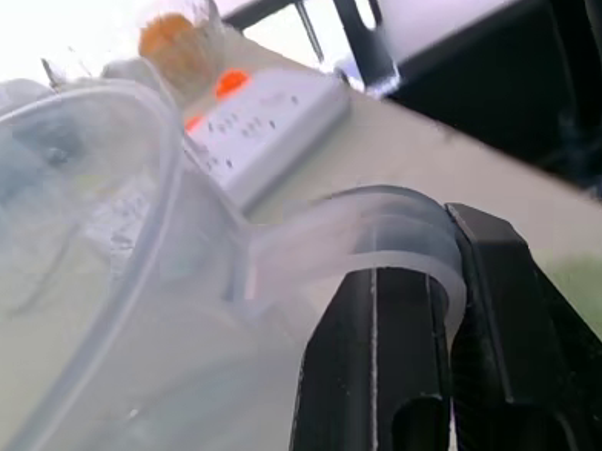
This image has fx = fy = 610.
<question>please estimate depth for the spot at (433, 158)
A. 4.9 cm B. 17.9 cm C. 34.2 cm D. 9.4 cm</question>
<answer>C.</answer>
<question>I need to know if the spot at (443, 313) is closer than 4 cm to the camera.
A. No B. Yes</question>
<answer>A.</answer>
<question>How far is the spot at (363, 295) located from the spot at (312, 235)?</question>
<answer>1.6 cm</answer>
